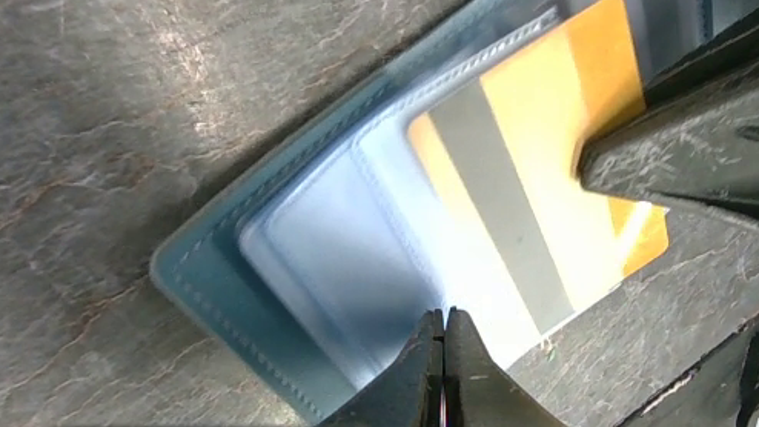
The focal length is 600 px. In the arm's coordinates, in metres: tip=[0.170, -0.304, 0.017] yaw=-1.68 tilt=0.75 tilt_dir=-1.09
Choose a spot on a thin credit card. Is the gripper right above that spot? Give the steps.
Thin credit card: pixel (498, 146)
Spot straight below the gripper: (419, 309)
Error right in the image ≈ 0.015 m
Error up in the image ≈ 0.044 m
Image right, in the arm's axes = (cos(yaw), sin(yaw)) = (cos(-1.68), sin(-1.68)) = (-0.109, -0.994)
Image up, in the arm's axes = (-sin(yaw), cos(yaw)) = (0.994, -0.109)
Move = error right × image right + error up × image up = 0.015 × (-0.109, -0.994) + 0.044 × (0.994, -0.109) = (0.042, -0.020) m
New position = tip + move = (0.170, -0.304) + (0.042, -0.020) = (0.212, -0.324) m
Distance to move = √(0.042² + (-0.020)²) = 0.047 m
Lined up (within 0.02 m)? 0.047 ≥ 0.02, so no
